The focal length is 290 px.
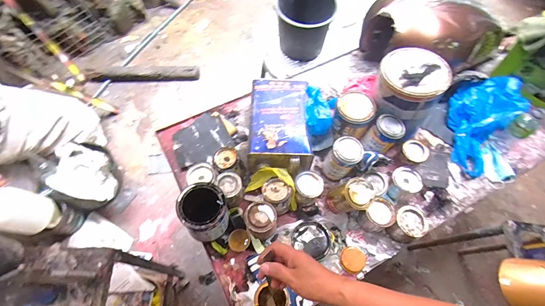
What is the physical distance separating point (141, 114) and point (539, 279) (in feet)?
5.69

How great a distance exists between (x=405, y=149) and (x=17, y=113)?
141.6cm

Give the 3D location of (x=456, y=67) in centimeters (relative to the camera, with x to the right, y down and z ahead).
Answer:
(56.3, -26.0, 88.4)

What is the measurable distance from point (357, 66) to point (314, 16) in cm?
30.0

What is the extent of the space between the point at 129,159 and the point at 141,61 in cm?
65.4

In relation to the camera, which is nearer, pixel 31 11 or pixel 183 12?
pixel 31 11

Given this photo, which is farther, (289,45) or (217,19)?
(217,19)

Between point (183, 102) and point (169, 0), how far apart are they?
0.84m

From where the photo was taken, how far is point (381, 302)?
1.380ft

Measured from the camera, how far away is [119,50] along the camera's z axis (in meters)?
1.79

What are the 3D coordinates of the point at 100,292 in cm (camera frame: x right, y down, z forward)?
(-37.8, 30.7, 63.7)

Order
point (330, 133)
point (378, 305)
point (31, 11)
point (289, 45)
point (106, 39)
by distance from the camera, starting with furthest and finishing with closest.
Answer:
point (106, 39)
point (31, 11)
point (289, 45)
point (330, 133)
point (378, 305)

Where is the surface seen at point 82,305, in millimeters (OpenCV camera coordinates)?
(-406, 326, 618)

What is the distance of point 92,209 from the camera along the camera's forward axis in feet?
4.44

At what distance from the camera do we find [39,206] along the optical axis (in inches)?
45.30

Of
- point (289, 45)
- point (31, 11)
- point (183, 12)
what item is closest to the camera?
point (289, 45)

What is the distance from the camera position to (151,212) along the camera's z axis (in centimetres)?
143.2

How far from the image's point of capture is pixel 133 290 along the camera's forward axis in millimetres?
1027

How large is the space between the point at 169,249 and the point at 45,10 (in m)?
1.44

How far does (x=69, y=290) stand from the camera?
2.028 ft

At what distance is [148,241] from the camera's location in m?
1.33

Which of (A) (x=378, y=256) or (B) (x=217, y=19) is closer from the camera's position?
(A) (x=378, y=256)

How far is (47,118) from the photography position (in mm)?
1300
